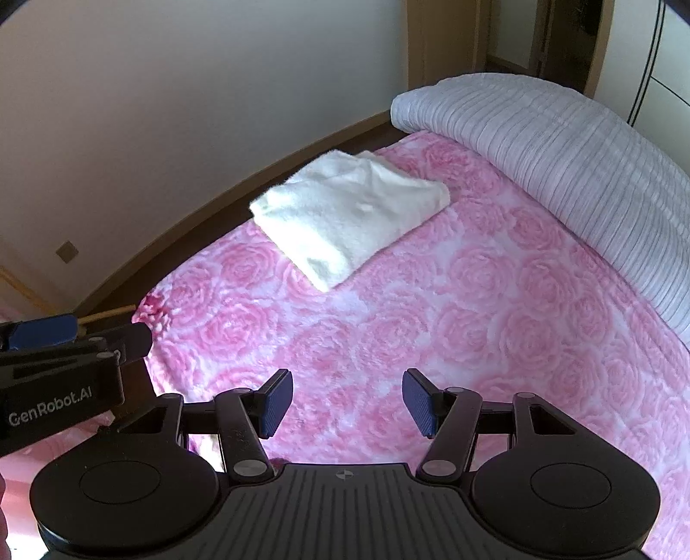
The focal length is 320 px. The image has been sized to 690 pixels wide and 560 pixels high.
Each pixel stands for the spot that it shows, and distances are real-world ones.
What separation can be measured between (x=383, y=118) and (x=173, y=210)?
52.67 inches

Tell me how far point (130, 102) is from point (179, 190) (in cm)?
50.8

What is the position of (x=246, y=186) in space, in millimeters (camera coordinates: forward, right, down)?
(1518, -505, -577)

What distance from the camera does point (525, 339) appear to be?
46.1 centimetres

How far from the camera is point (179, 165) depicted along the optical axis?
1.205 meters

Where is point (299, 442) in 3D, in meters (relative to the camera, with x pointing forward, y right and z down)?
(0.400, -0.062, 0.190)

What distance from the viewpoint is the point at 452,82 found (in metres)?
0.696

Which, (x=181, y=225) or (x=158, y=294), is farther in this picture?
(x=181, y=225)

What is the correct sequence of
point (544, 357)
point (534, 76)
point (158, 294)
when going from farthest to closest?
1. point (534, 76)
2. point (158, 294)
3. point (544, 357)

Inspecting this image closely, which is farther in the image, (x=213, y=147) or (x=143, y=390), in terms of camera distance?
(x=213, y=147)

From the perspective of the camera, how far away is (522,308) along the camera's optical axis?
487mm

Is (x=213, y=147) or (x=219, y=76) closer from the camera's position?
(x=219, y=76)

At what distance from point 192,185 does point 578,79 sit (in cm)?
373.6

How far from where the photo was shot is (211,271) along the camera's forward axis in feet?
1.765

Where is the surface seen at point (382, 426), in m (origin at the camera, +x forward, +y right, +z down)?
(0.410, 0.049, 0.170)

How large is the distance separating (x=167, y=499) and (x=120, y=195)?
4.819 feet

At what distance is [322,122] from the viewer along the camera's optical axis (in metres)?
1.551

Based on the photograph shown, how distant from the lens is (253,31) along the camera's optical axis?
3.138ft

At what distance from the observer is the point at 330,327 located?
1.591ft

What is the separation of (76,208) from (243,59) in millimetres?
937

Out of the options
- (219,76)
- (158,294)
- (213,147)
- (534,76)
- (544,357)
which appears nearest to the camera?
(544,357)

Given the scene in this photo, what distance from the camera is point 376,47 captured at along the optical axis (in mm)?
1358

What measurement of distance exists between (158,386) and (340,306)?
1.056ft
